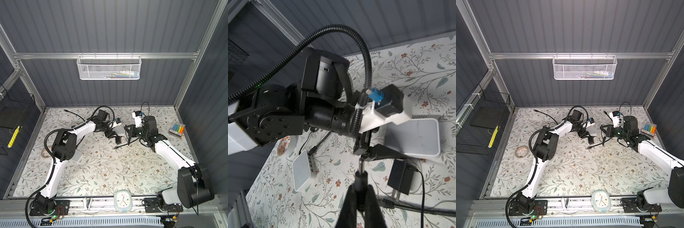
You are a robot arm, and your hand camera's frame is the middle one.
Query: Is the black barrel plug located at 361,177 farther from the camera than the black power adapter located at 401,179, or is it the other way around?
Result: The black power adapter.
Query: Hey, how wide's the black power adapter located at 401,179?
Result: 3.9 centimetres.
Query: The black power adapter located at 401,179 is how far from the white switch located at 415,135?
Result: 8.0 centimetres.
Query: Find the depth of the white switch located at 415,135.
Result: 25.9 centimetres.
